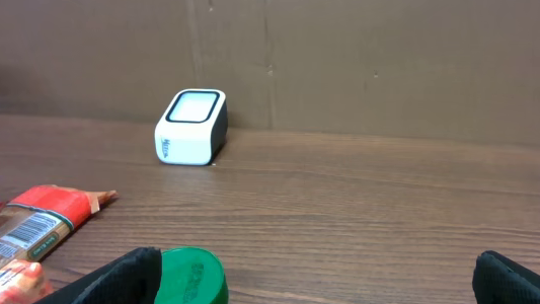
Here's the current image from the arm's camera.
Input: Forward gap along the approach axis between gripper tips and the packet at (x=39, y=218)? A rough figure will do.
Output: Counting only the direction the gripper points, the packet at (x=39, y=218) is ahead of the jaw tips by 8 inches.
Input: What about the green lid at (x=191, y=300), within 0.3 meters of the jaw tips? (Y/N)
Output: Y
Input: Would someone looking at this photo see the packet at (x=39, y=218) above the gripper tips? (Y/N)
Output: Y.
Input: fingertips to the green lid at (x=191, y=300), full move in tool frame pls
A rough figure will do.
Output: In the end effector's own frame, reaching the green lid at (x=191, y=300) takes a move of 3 inches to the left, 4 inches down and 3 inches forward.
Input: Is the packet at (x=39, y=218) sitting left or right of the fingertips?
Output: From the hand's current position, the packet at (x=39, y=218) is to the left.
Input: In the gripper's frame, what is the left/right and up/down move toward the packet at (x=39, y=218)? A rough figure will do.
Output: To line the gripper up with the packet at (x=39, y=218) in its own frame, it should move 12 inches to the left and 6 inches down.
